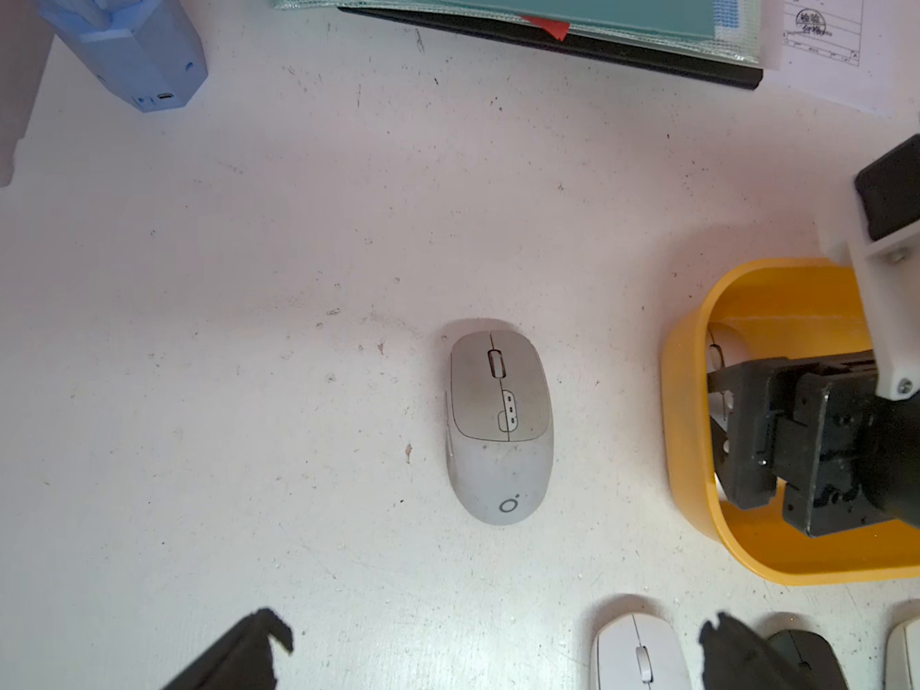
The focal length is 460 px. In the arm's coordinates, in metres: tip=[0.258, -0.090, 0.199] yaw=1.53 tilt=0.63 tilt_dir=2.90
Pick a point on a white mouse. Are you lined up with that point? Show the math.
White mouse: at (497, 400)
Spot straight below the gripper: (441, 520)
Offset right in the image ≈ 0.029 m
Offset up in the image ≈ 0.066 m
Image right, in the arm's axes = (cos(yaw), sin(yaw)) = (cos(1.53), sin(1.53)) = (0.041, 0.999)
Image up, in the arm's axes = (-sin(yaw), cos(yaw)) = (-0.999, 0.041)
Move = offset right · image right + offset up · image up = 0.029 · (0.041, 0.999) + 0.066 · (-0.999, 0.041) = (-0.065, 0.032) m
Goal = tip + move = (0.258, -0.090) + (-0.065, 0.032) = (0.193, -0.058) m
Distance to move = √((-0.065)² + 0.032²) = 0.072 m
Lined up (within 0.02 m)? 0.072 ≥ 0.02, so no
